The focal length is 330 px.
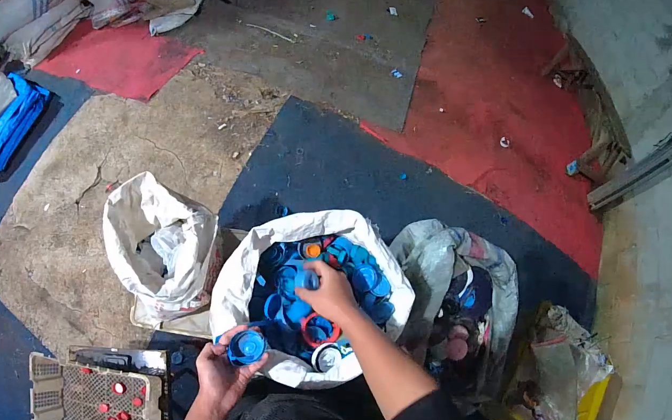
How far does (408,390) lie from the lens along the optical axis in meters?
0.407

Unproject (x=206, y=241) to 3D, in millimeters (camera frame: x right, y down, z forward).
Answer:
(-322, 76, 771)

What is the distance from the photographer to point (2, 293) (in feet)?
3.575

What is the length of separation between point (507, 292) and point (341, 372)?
601mm

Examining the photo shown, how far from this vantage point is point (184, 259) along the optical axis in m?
0.700

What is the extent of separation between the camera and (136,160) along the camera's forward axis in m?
1.528

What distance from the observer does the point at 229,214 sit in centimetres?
147.8

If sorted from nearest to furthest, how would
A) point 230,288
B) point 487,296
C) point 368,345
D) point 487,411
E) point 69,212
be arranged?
point 368,345 < point 230,288 < point 487,411 < point 487,296 < point 69,212

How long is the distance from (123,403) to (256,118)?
4.904 feet

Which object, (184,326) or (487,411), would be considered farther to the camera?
(184,326)

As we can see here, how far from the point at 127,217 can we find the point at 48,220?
1.140 metres

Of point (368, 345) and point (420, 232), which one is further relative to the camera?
point (420, 232)

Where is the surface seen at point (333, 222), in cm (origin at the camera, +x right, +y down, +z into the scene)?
(-0.5, 2.5, 65.8)

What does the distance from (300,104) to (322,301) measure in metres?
1.462

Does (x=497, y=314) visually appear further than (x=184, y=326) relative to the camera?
No

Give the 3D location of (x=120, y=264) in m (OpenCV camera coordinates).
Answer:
(-0.502, 0.119, 0.641)

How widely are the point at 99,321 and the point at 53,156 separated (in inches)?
41.85

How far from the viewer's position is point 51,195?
4.413ft

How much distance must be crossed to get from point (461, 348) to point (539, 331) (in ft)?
1.326

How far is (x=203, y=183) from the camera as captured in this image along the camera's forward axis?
4.979ft

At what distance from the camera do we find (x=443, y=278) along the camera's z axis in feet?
2.668

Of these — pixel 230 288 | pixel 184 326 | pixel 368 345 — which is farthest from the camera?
pixel 184 326

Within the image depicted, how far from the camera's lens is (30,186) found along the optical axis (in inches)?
51.55
